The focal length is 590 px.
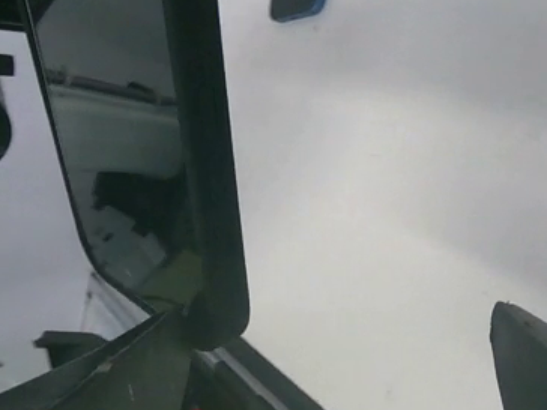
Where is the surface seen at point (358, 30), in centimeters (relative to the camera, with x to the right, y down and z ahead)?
(6.3, -12.8, 43.8)

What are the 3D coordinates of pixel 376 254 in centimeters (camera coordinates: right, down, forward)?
(7.1, 3.4, 39.9)

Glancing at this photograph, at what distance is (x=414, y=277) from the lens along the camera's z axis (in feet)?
1.208

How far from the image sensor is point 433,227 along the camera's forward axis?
36.0 cm

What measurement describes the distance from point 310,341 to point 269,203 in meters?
0.128

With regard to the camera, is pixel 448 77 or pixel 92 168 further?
pixel 448 77

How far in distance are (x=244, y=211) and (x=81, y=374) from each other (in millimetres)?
445

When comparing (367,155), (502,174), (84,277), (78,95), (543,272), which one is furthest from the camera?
(84,277)

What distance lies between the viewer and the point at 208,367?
1.822ft

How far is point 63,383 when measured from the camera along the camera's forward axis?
0.318 ft

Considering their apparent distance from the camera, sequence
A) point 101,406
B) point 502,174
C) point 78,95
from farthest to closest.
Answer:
1. point 502,174
2. point 78,95
3. point 101,406

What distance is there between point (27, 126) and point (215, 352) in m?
0.386

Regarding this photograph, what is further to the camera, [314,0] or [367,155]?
[314,0]

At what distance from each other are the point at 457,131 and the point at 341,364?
0.600 ft

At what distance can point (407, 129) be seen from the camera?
0.386 m

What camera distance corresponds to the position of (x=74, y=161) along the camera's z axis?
0.170 metres

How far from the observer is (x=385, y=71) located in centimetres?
40.9

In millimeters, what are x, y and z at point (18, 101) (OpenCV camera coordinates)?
(-297, -120, 740)

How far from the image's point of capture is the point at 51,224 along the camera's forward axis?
80.0 centimetres

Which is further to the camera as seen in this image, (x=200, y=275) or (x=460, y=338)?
(x=460, y=338)

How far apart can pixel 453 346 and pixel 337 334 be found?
0.105m

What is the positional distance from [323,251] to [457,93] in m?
0.156

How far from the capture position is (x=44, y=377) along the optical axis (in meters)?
0.101
